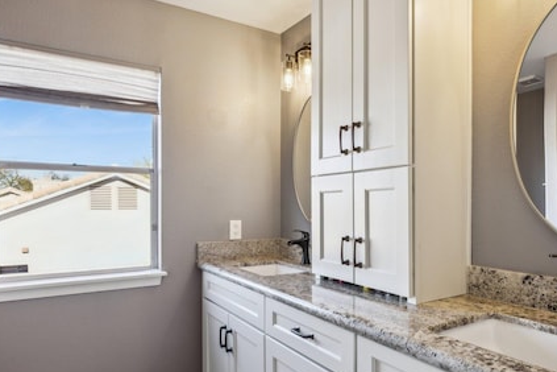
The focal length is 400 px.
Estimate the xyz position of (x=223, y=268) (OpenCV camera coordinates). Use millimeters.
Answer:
(-297, 460, 2247)

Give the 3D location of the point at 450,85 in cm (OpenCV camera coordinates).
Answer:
(65, -38, 148)

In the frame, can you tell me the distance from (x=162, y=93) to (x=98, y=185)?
0.65m

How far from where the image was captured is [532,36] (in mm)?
1311

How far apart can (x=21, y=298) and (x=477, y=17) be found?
2472 millimetres

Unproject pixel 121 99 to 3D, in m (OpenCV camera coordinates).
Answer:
(-0.88, -0.48, 2.47)

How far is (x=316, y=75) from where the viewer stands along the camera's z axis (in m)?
1.89

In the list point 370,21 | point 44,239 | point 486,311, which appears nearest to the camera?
point 486,311

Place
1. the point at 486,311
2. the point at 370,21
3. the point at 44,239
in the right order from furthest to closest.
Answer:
the point at 44,239
the point at 370,21
the point at 486,311

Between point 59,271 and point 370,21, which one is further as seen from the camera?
point 59,271

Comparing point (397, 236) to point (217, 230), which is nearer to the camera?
point (397, 236)

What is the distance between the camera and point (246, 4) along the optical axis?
100 inches

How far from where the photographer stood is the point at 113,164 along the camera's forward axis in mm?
2463

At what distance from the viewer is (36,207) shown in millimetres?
2295

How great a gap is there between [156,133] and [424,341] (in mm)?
2053

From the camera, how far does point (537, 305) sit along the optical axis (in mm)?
1229

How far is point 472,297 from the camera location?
1433 millimetres

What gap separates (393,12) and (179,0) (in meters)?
1.53

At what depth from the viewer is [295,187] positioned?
2.62 metres

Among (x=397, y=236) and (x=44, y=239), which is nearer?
(x=397, y=236)

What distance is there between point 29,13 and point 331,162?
5.69 ft

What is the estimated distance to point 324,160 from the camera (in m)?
1.80

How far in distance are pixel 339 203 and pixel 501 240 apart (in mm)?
651
